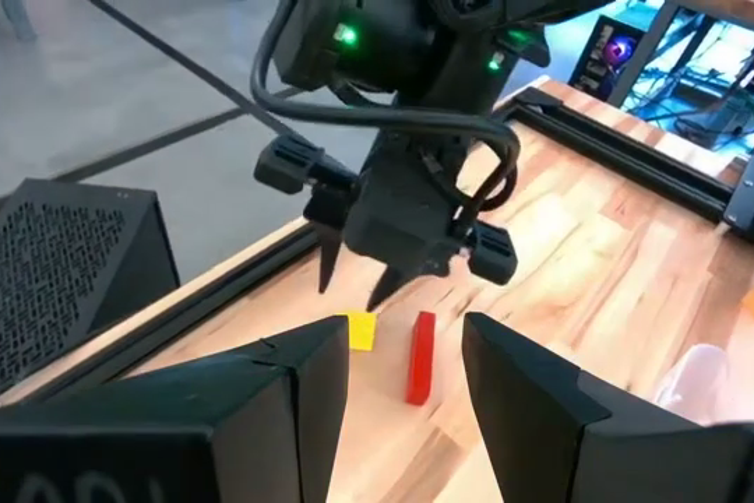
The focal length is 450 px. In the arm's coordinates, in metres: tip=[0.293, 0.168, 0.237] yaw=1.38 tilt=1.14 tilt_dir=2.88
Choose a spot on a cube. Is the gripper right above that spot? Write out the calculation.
Cube: pixel (359, 331)
Where the gripper would land: below the picture
Offset right in the picture ≈ 0.019 m
Offset up in the picture ≈ 0.165 m
Picture right, in the arm's axes = (cos(yaw), sin(yaw)) = (cos(1.38), sin(1.38)) = (0.190, 0.982)
Picture up, in the arm's axes = (-sin(yaw), cos(yaw)) = (-0.982, 0.190)
Move = offset right × picture right + offset up × picture up = 0.019 × (0.190, 0.982) + 0.165 × (-0.982, 0.190) = (-0.158, 0.050) m
New position = tip + move = (0.293, 0.168) + (-0.158, 0.050) = (0.135, 0.218) m
Distance to move = √((-0.158)² + 0.050²) = 0.166 m
Lined up (within 0.02 m)? 0.166 ≥ 0.02, so no
